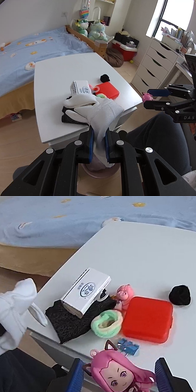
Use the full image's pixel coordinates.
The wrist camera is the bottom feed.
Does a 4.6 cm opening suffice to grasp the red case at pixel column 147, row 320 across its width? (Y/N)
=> N
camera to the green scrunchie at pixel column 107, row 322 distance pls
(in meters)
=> 0.234 m
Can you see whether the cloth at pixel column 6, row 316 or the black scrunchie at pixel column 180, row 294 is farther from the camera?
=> The black scrunchie
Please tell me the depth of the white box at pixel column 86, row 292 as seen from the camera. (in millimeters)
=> 234 mm
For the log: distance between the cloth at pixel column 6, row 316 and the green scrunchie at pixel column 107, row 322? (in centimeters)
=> 12.9 cm
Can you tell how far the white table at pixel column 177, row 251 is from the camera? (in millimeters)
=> 349 mm
